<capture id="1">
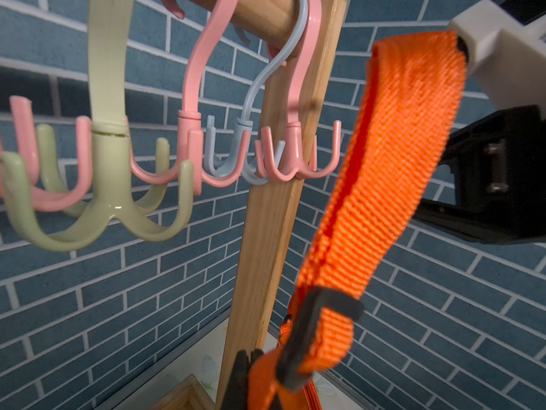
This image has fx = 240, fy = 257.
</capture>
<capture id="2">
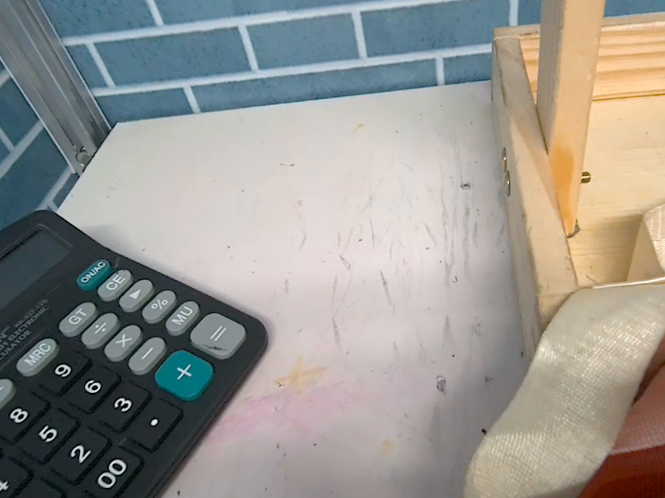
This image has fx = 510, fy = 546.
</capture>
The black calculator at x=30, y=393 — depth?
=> 23.3 centimetres
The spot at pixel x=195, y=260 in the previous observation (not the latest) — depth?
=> 50.3 centimetres
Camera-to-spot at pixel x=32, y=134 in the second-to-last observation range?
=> 8.8 centimetres
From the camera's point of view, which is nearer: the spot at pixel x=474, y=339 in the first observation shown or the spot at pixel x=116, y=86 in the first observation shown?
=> the spot at pixel x=116, y=86 in the first observation shown
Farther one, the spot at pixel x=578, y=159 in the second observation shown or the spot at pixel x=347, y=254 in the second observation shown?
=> the spot at pixel x=347, y=254 in the second observation shown
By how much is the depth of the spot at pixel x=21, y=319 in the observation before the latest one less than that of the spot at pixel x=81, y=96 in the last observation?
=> 20.2 centimetres
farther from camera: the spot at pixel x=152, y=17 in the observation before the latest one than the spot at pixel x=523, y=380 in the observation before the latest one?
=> no
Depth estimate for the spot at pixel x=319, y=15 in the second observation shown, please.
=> 40.1 centimetres
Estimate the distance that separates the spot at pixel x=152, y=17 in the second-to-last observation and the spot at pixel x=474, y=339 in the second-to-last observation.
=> 68.8 centimetres
